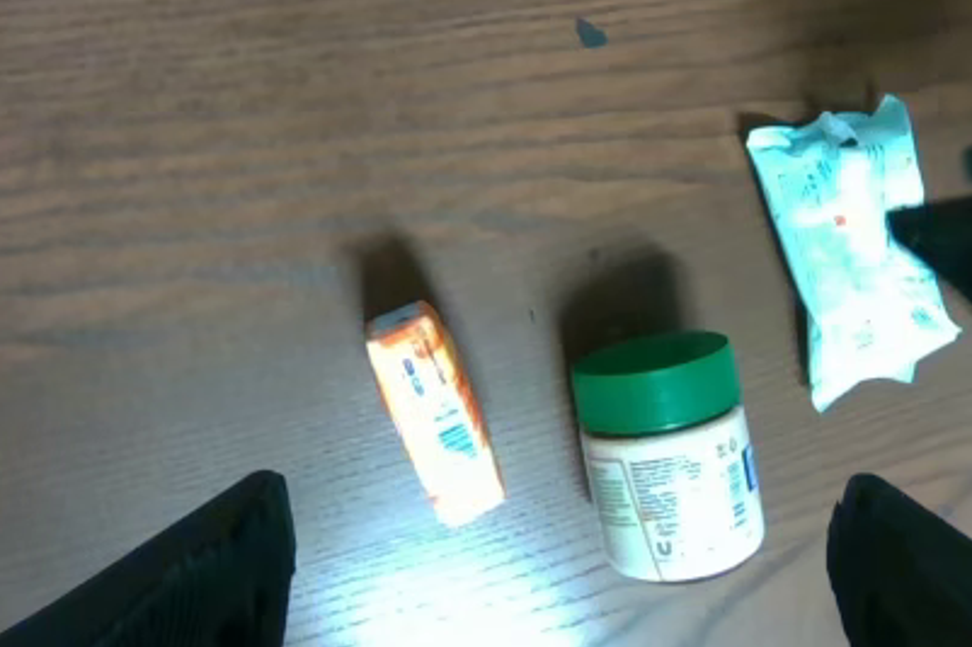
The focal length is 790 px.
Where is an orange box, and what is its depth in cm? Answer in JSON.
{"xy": [422, 381], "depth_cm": 27.6}
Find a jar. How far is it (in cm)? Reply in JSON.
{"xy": [655, 386], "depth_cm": 29.0}
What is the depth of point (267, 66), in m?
0.309
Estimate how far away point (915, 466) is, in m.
0.397
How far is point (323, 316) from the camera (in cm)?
31.7
